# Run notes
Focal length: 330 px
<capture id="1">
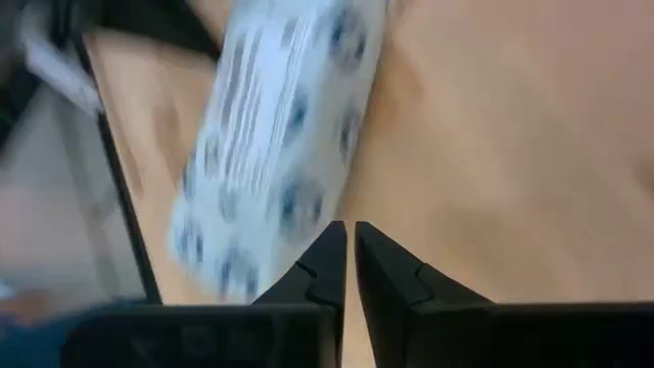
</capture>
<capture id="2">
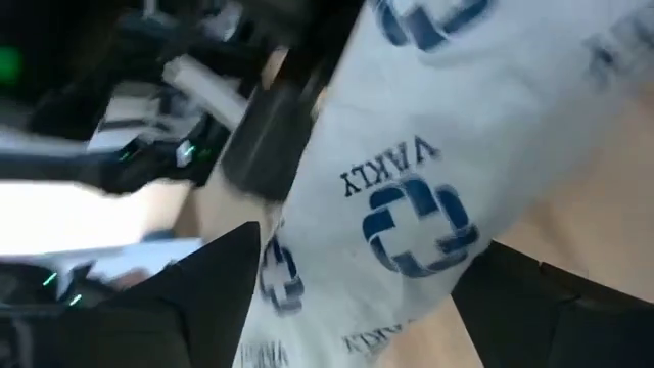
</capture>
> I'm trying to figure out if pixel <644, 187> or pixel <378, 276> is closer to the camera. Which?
pixel <378, 276>
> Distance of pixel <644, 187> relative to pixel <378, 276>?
10.7 cm
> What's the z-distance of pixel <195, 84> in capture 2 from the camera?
34.9 cm
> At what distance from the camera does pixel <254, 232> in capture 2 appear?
9.7 cm
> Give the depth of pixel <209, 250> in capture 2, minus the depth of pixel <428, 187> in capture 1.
-9.6 cm
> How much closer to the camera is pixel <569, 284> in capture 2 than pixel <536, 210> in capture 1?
8.6 cm
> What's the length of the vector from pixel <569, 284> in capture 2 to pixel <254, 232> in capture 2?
7.6 cm
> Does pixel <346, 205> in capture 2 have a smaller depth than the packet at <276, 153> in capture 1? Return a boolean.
true
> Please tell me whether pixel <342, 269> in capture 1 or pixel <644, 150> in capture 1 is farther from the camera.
pixel <644, 150> in capture 1
